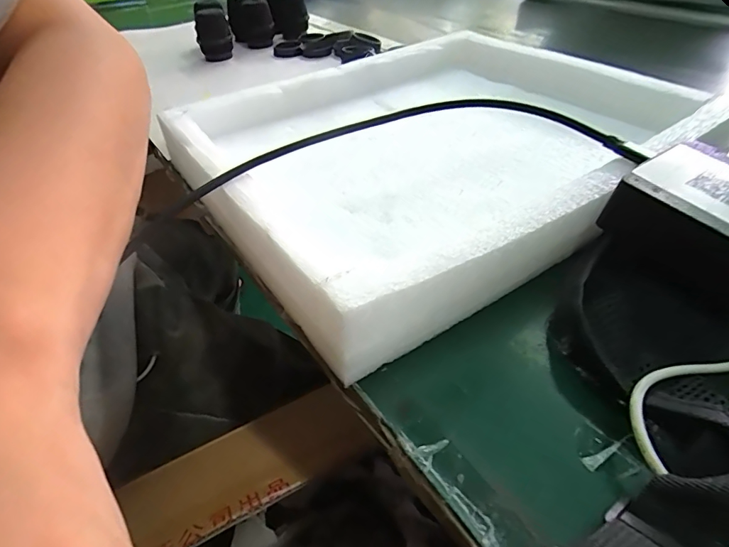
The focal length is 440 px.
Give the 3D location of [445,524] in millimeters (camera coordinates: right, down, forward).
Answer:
(30, 95, 169)

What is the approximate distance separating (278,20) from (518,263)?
634 millimetres

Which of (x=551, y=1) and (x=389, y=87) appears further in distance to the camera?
(x=551, y=1)

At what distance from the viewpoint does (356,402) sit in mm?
203

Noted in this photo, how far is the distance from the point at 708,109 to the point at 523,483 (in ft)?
0.982

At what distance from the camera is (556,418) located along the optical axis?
0.197 metres

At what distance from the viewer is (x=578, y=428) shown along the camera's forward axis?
0.636 feet

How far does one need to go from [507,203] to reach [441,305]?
0.105 metres

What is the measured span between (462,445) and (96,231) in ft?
0.555

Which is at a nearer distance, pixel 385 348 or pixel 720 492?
pixel 720 492

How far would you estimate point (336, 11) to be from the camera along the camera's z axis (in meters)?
1.035

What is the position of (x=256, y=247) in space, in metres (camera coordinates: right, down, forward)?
(-0.062, -0.015, 0.245)

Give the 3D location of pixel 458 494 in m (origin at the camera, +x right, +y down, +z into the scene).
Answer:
(0.035, 0.085, 0.171)

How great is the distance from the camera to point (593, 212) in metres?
0.252

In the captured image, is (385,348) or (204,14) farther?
(204,14)

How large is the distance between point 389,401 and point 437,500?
4.5 centimetres

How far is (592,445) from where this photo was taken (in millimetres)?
189

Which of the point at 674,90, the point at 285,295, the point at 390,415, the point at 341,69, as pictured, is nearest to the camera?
the point at 390,415

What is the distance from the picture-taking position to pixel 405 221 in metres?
0.271

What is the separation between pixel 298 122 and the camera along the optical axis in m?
0.403

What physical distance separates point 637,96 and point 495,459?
13.38 inches

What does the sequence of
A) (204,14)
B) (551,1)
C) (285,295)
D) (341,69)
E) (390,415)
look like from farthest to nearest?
(551,1), (204,14), (341,69), (285,295), (390,415)

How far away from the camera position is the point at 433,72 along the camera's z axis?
1.544 ft
